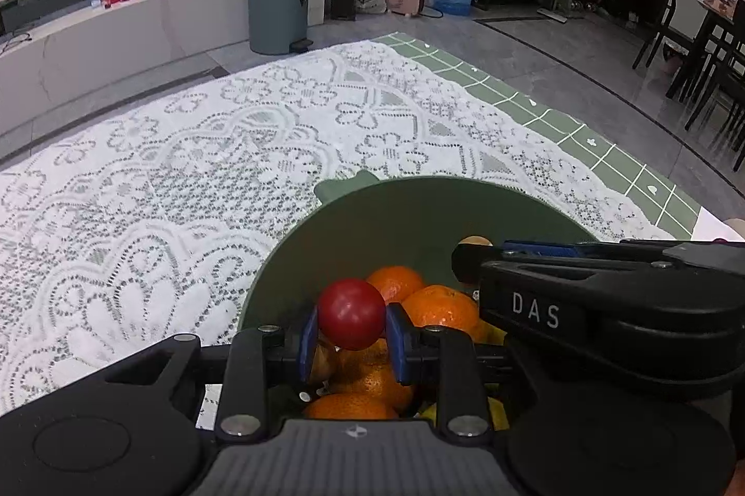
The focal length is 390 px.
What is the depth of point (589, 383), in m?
0.07
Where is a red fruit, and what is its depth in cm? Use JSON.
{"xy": [349, 308], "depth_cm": 13.7}
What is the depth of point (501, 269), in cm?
10.6
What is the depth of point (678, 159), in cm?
130.2
